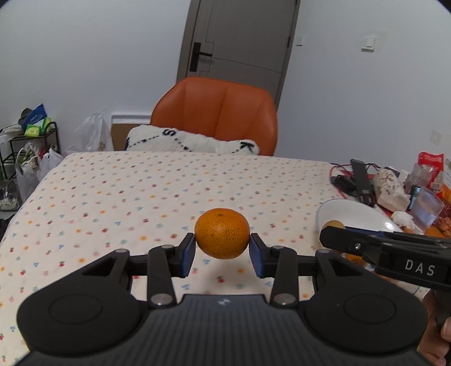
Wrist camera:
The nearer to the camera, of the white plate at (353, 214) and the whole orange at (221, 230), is the whole orange.
